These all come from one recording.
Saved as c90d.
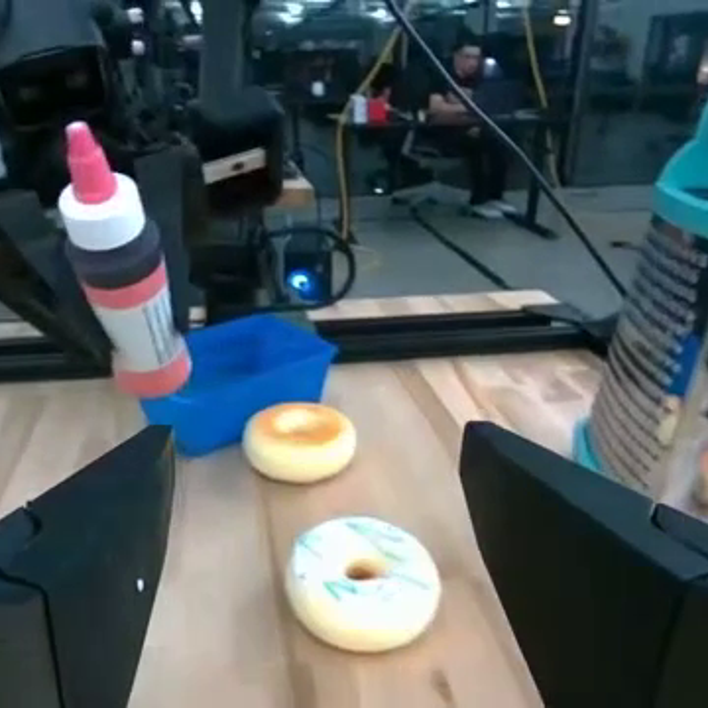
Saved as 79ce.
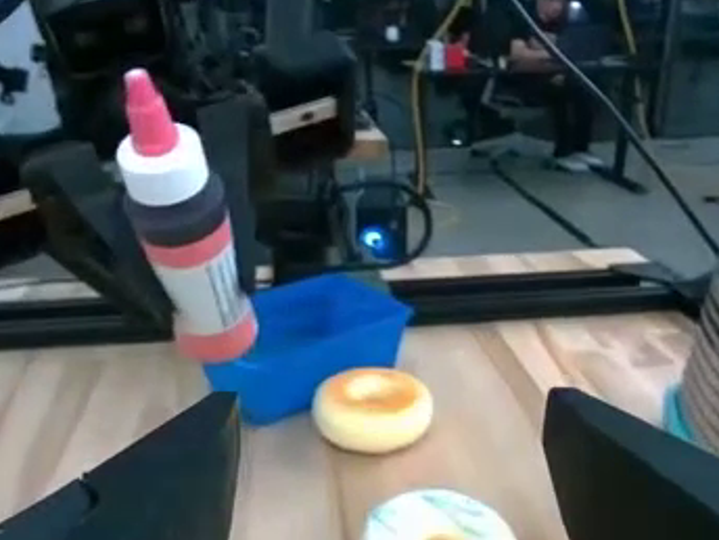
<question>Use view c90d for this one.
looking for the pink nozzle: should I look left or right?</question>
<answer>left</answer>
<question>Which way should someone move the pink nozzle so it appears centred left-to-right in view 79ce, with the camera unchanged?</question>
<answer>right</answer>
